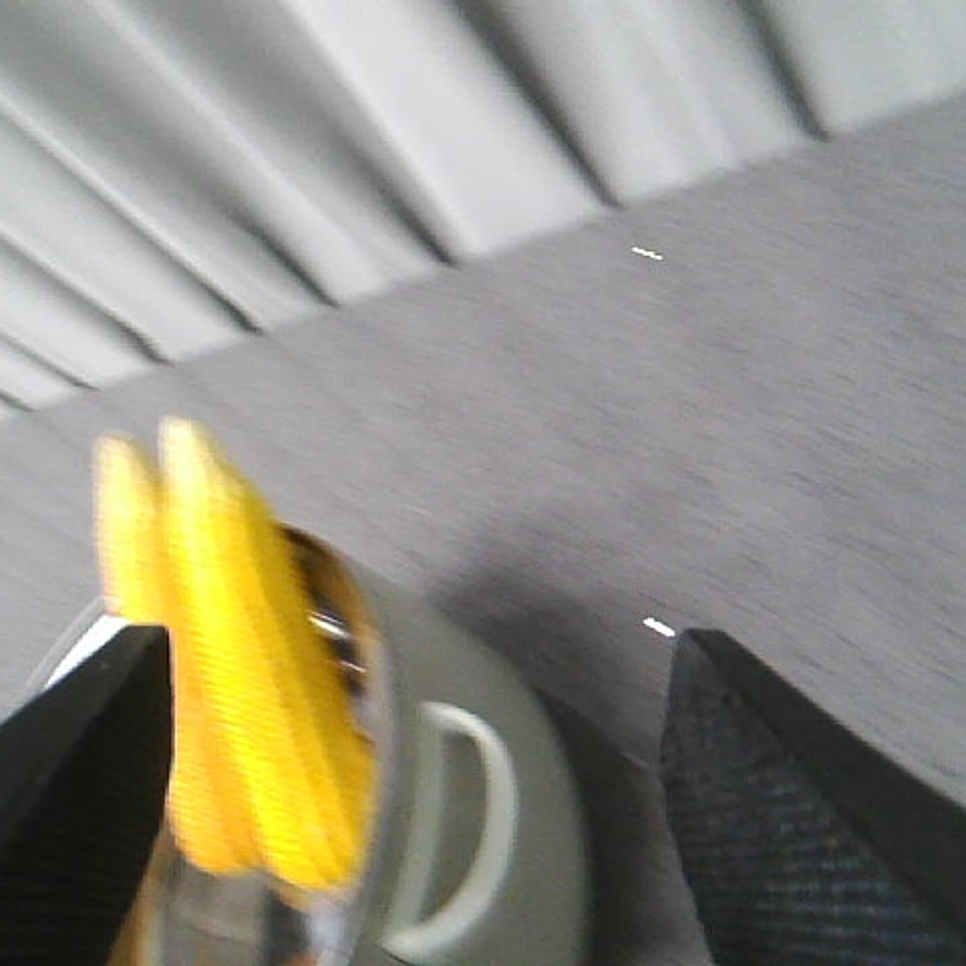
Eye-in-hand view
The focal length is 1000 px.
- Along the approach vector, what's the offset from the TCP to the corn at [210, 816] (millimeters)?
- 211 mm.
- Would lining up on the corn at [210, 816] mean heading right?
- No.
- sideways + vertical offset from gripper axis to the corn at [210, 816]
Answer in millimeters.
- 82 mm to the left, then 199 mm down.
